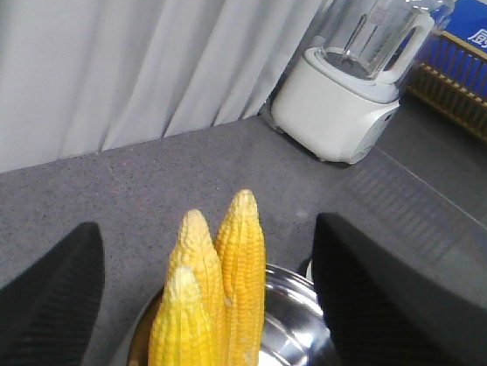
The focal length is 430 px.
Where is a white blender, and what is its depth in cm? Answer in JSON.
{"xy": [336, 103], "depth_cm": 82.2}
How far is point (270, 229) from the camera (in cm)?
66.4
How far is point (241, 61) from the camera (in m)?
0.795
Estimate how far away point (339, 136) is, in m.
0.838
